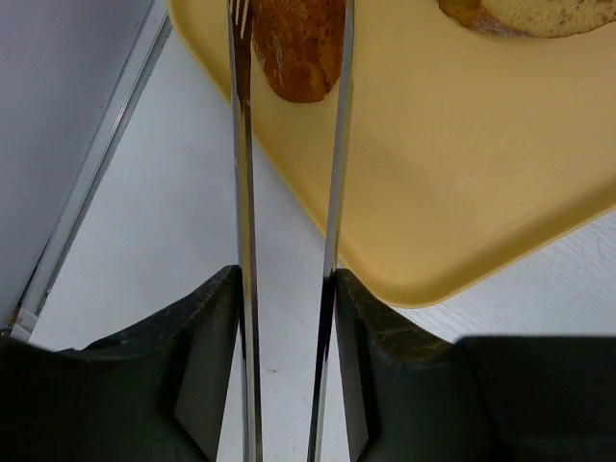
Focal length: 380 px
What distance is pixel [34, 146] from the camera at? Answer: Roughly 21.2 centimetres.
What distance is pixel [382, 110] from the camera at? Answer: Roughly 19.2 centimetres.
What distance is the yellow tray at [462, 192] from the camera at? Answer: Roughly 19.5 centimetres.
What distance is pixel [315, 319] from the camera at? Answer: Roughly 23.3 centimetres.
